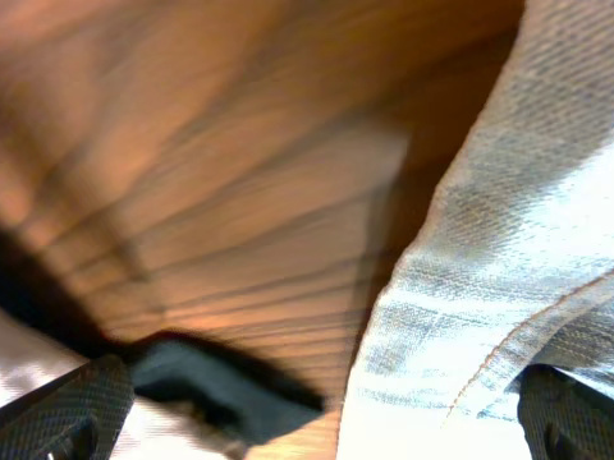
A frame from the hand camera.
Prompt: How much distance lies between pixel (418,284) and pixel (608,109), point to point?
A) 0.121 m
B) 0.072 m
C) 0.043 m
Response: C) 0.043 m

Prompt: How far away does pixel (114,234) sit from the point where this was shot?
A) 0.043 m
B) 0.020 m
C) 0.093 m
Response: C) 0.093 m

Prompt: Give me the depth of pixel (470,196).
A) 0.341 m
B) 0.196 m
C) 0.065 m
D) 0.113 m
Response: C) 0.065 m

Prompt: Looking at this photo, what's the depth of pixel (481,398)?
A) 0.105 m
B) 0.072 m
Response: A) 0.105 m

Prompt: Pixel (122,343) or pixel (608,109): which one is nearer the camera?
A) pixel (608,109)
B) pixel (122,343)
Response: A) pixel (608,109)

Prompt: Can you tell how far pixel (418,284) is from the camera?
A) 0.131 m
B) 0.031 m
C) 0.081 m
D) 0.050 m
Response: C) 0.081 m

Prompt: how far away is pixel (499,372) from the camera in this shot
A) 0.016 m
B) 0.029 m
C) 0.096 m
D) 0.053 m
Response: C) 0.096 m

